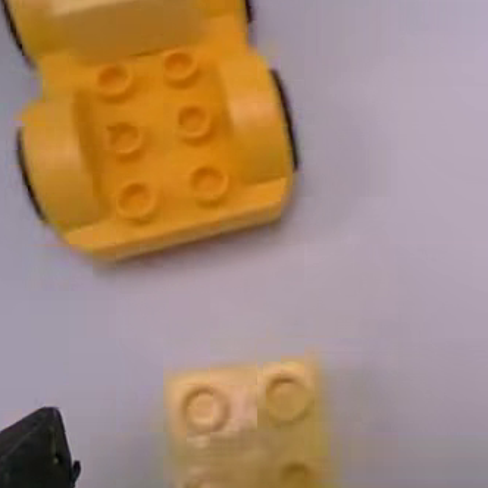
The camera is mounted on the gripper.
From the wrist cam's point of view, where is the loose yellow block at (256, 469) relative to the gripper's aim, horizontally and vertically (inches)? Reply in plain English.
0.4 in to the left and 0.6 in down to line up with the loose yellow block at (256, 469).
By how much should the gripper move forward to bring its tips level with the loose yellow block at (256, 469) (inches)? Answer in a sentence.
It's 0.3 in.
